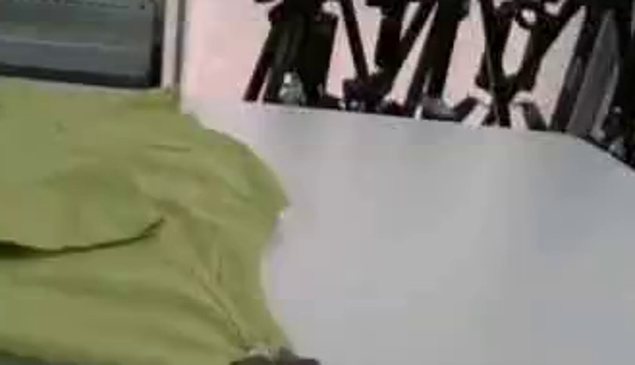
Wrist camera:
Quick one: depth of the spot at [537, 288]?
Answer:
32.3 cm from the camera.
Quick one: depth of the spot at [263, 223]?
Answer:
34.1 cm from the camera.
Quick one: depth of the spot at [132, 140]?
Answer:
42.7 cm from the camera.
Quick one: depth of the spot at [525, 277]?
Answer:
33.5 cm from the camera.
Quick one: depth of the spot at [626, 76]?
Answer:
116.0 cm from the camera.
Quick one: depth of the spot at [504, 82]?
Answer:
127.2 cm from the camera.
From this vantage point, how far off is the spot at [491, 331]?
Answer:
Approximately 28.1 cm.
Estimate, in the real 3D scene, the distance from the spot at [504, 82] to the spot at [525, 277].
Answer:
The distance is about 99.8 cm.
